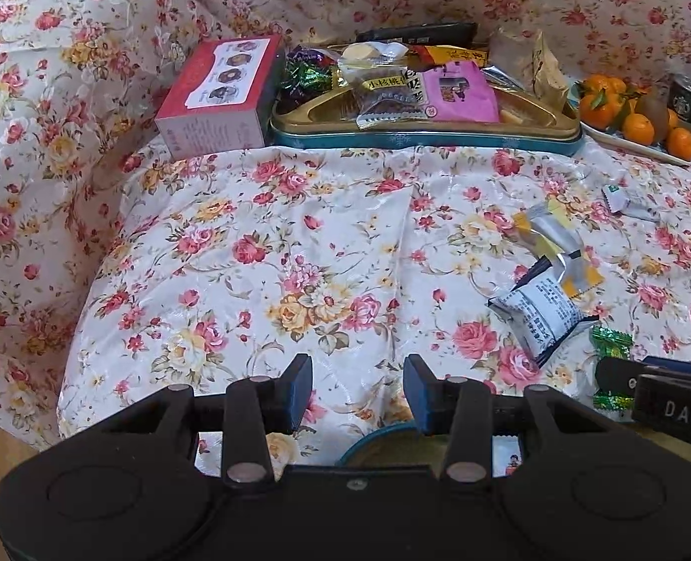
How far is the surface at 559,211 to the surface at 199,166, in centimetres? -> Roughly 31.0 centimetres
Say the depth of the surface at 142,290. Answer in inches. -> Roughly 9.9 inches
